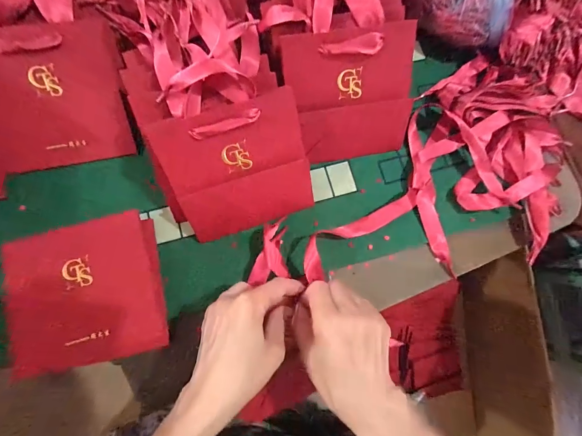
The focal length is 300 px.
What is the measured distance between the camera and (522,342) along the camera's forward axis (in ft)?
2.210

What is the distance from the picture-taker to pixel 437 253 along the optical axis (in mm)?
369

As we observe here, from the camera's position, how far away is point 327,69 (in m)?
0.314

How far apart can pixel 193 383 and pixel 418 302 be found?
0.673 m

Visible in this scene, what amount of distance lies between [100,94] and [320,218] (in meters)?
0.286

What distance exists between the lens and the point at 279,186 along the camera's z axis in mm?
338

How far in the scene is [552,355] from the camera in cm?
84.1

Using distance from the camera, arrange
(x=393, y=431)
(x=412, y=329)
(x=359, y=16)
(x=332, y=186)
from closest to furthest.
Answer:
(x=393, y=431), (x=359, y=16), (x=332, y=186), (x=412, y=329)

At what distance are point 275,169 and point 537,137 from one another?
0.355m

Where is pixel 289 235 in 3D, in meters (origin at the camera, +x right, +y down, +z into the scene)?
(-0.002, 0.020, 0.358)

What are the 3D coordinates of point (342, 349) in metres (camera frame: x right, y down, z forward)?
(0.042, 0.106, 0.246)

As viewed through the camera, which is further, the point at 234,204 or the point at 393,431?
the point at 234,204

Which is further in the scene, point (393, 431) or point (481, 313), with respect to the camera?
point (481, 313)

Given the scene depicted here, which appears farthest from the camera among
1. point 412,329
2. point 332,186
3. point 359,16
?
point 412,329

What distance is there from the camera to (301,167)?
332 millimetres

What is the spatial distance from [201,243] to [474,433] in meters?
0.909

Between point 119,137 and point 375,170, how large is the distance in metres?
0.311

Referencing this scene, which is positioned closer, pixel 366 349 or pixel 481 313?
pixel 366 349

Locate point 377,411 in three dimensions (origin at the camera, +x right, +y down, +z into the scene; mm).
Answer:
(70, 157, 246)

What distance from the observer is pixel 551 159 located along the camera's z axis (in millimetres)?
406

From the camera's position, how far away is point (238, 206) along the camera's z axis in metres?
0.338

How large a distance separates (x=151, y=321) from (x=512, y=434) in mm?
863

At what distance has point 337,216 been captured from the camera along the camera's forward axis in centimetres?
37.0
